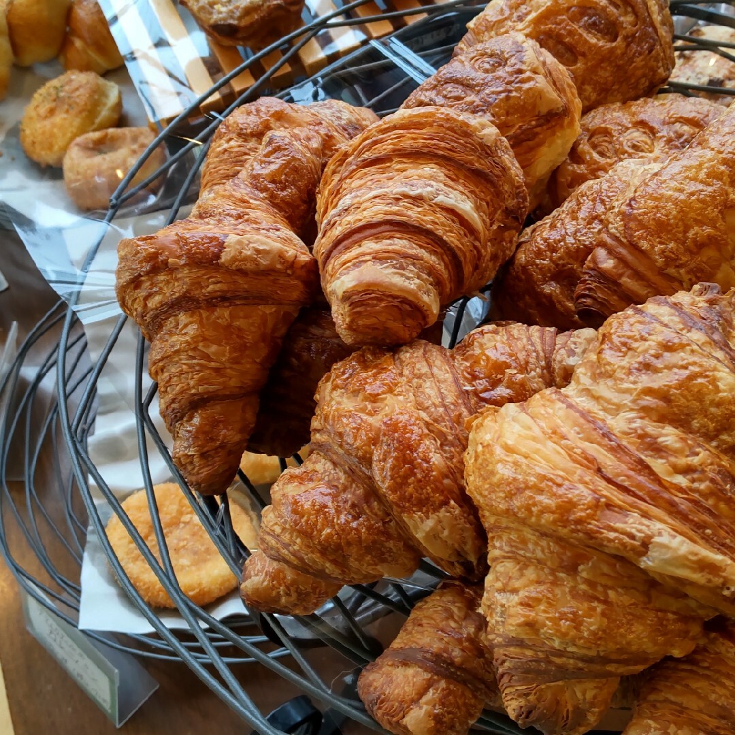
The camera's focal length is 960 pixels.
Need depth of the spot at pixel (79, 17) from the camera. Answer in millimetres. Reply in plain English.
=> From where the picture was taken, the spot at pixel (79, 17) is about 766 mm away.
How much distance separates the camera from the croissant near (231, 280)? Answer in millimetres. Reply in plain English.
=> In this image, the depth of the croissant near (231, 280) is roughly 399 mm.
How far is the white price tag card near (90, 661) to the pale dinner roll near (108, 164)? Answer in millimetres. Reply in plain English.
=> The white price tag card near (90, 661) and the pale dinner roll near (108, 164) are 352 mm apart.
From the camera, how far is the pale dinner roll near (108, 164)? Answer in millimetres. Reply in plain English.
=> The distance between the camera and the pale dinner roll near (108, 164) comes out to 699 mm.
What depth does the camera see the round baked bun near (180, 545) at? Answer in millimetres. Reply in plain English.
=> Measured from the camera, the round baked bun near (180, 545) is 576 mm away.
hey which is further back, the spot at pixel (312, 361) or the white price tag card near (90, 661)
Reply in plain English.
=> Depth comparison of the spot at pixel (312, 361) and the white price tag card near (90, 661): the farther is the white price tag card near (90, 661).
